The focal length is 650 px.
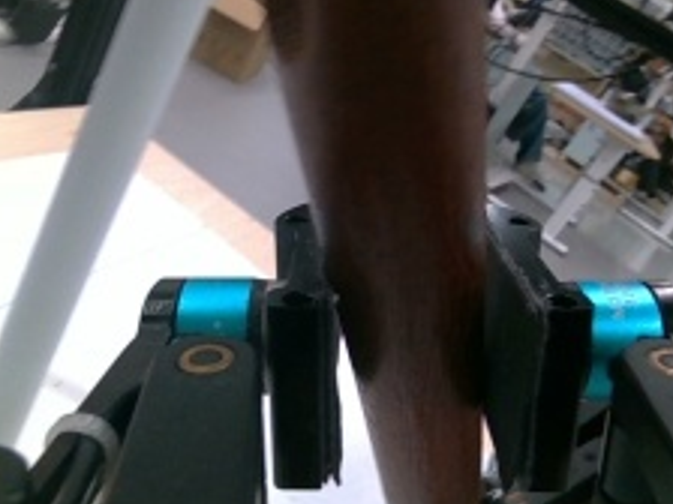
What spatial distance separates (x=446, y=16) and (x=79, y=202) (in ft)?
0.481

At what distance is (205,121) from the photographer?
2520 millimetres

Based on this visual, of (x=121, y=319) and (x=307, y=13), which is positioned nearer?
(x=307, y=13)

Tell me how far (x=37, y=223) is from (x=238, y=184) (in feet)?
5.859

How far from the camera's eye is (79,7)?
4.261 ft

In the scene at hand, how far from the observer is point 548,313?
0.253 feet

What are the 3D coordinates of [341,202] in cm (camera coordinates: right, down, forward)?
(0.1, -0.6, 7.8)

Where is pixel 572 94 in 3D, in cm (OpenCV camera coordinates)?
(131.1, -87.9, 358.5)

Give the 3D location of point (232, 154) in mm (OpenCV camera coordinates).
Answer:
(-384, -363, 2411)

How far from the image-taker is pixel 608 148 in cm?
354.2

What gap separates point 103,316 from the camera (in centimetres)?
42.9

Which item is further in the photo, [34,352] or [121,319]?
[121,319]

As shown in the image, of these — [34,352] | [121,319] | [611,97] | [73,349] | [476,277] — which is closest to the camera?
[476,277]

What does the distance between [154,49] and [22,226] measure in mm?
345

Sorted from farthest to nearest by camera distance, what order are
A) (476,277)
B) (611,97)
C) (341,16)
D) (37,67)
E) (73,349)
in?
(611,97)
(37,67)
(73,349)
(476,277)
(341,16)

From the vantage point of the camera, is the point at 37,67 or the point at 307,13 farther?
the point at 37,67

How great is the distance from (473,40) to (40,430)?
32.3 cm

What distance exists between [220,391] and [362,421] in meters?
0.424

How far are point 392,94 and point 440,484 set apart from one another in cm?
6.6

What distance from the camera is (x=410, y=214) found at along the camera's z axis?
77 millimetres

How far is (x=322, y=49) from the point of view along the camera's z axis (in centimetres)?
6.7

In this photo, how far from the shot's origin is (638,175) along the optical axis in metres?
5.187

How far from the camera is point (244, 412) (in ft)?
0.207
